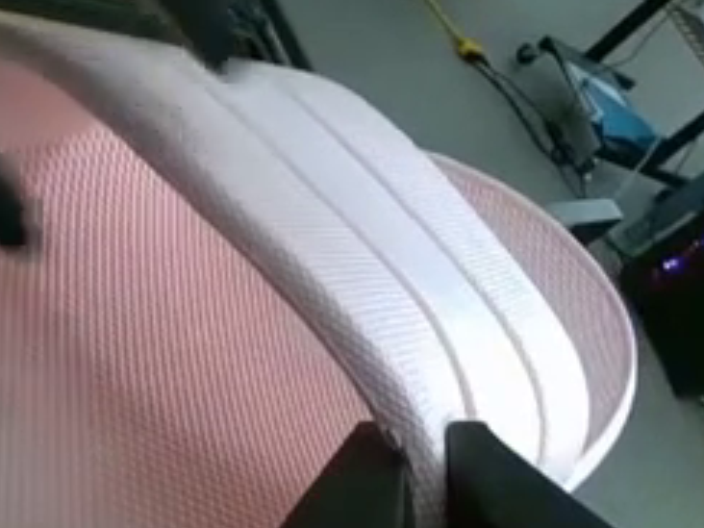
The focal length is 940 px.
Q1. Please verify whether the lens is less than 8 m from the spot at pixel x=633, y=206.
A1. yep

Q2. What's the camera's distance to the spot at pixel x=665, y=177?
A2. 3.52 m

Q3. Camera-wise, the spot at pixel x=670, y=214 or the spot at pixel x=99, y=194, which is closer?
A3. the spot at pixel x=99, y=194

Q4. Guess how far the spot at pixel x=318, y=21 is from the lens.
A4. 2.72 m

Q5. Depth reading at the spot at pixel x=500, y=142?
A5. 3.09 m

Q6. What's the z-distance of the spot at pixel x=618, y=180 from the camera?
A6. 3.42 m

Q7. Give me the direct distance from the spot at pixel x=318, y=21 to the spot at pixel x=618, y=180.
A7. 1.33 m

Q8. How far does the spot at pixel x=670, y=214 sit from the spot at pixel x=665, y=177?
A8. 0.39 m

